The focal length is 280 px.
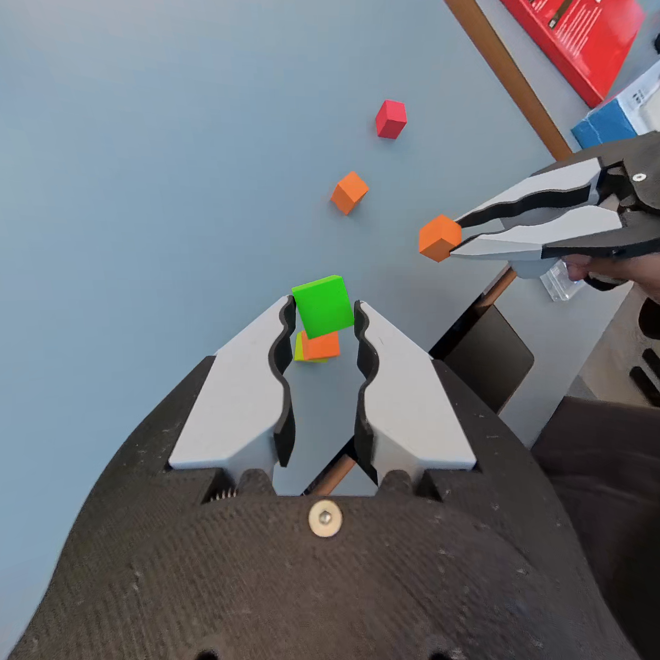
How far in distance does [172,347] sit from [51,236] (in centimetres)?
12.6

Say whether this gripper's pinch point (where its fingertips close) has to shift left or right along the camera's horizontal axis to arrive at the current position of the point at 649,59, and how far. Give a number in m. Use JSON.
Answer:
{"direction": "right", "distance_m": 0.609}

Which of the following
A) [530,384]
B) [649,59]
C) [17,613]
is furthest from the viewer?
[649,59]

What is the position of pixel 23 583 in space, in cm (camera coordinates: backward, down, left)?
(-18.7, 17.1, 20.7)

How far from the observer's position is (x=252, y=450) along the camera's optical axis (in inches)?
2.59

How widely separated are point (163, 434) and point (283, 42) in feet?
1.389

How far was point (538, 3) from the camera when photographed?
1.367 feet

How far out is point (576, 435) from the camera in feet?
1.026

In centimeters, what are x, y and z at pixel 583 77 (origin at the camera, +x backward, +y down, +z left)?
(-42.3, -38.5, -38.8)

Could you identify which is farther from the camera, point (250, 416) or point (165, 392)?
point (165, 392)

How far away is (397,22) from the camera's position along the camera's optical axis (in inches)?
14.47

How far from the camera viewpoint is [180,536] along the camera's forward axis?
4.8 cm

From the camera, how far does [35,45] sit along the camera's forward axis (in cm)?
23.5

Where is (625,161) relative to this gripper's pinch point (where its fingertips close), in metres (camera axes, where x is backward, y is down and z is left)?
(-0.033, -0.098, -0.198)

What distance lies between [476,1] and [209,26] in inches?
14.95

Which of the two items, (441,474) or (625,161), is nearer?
(441,474)

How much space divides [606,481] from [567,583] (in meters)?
0.326

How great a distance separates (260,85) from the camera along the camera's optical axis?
294 millimetres

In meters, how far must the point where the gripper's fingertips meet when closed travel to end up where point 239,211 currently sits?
0.177

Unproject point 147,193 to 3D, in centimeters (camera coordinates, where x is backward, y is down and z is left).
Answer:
(-24.6, -12.1, 16.2)

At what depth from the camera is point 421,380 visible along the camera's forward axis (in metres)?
0.086

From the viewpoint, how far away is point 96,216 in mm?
231

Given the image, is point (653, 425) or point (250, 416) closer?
point (250, 416)

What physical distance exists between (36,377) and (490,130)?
1.899ft

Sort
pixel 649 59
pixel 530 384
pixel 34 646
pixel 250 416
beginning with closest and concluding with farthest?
pixel 34 646 → pixel 250 416 → pixel 530 384 → pixel 649 59

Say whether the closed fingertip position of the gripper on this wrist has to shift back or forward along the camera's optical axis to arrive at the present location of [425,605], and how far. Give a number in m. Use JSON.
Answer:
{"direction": "back", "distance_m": 0.112}

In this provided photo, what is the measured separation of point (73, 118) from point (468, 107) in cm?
45.8
